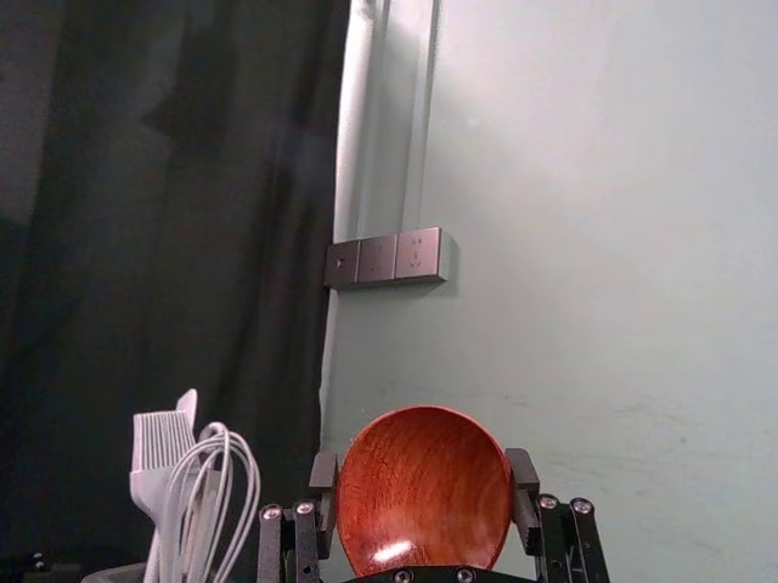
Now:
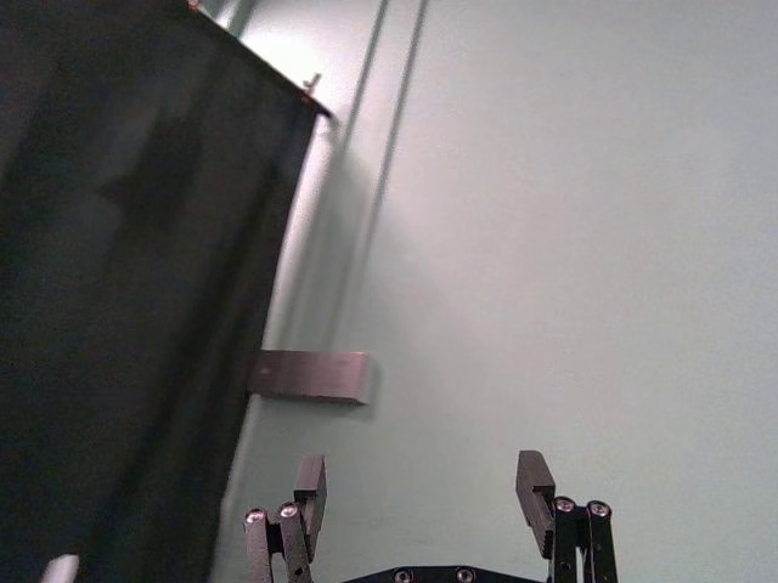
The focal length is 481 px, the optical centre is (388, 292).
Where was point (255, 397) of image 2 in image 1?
[333, 292]
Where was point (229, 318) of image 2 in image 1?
[295, 217]
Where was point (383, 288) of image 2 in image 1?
[449, 160]
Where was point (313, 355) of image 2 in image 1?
[385, 239]
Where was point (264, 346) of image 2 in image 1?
[335, 239]
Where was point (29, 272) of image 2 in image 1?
[99, 188]
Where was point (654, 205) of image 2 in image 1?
out of view
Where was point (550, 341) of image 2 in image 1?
[646, 179]
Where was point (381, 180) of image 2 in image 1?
[431, 44]
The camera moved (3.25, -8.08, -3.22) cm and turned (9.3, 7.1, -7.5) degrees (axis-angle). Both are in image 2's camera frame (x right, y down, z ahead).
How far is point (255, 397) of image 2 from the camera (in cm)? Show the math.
In image 1: (333, 292)
Lens distortion: small
Corrected for the turn = (333, 292) rotated by (-9.3, -7.1, 7.5) degrees = (266, 360)
Disparity in y = 360 - 397 = -37 px
Pixels from centre = 360 - 292 = 68 px
Depth = (focal length * move down - pixels from centre * move ahead) / disparity = (481 * (-8.08) - 68 * (-3.22)) / (-37) = (-3886.48 - (-218.96)) / (-37) = -3667.52 / (-37) = 99.1 cm
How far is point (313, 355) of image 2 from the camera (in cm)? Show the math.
In image 1: (385, 239)
Lens distortion: small
Corrected for the turn = (385, 239) rotated by (-9.3, -7.1, 7.5) degrees = (327, 313)
Disparity in y = 313 - 355 = -42 px
Pixels from centre = 313 - 292 = 21 px
Depth = (focal length * move down - pixels from centre * move ahead) / disparity = (481 * (-8.08) - 21 * (-3.22)) / (-42) = (-3886.48 - (-67.62)) / (-42) = -3818.86 / (-42) = 90.9 cm
